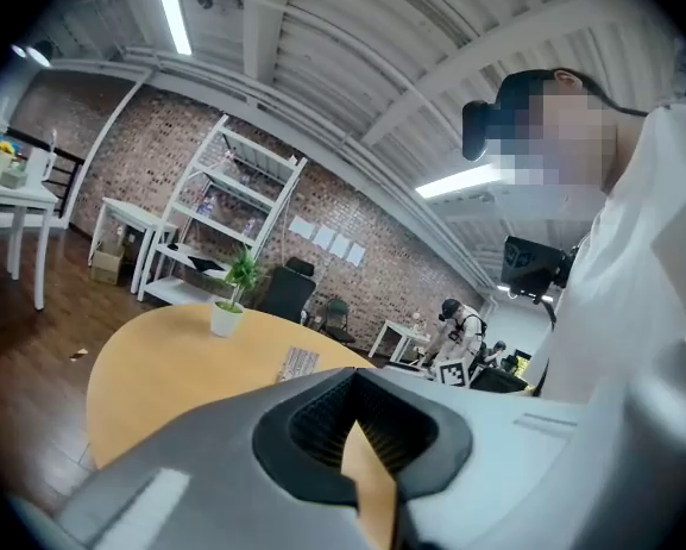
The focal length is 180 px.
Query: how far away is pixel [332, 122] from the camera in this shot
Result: Roughly 212.0cm from the viewpoint.
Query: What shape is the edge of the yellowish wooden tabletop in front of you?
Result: Rounded
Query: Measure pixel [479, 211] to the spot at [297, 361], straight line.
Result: Close to 283.0cm.
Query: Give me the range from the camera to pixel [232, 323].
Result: I'd estimate 52.2cm.
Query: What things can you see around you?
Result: I can see a wooden table with a potted plant, white shelves, black chairs, white tables, a brick wall, ceiling lights and people wearing headgear.
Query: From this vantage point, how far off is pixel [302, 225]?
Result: Roughly 237.4cm.
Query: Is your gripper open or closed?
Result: I can't tell for sure
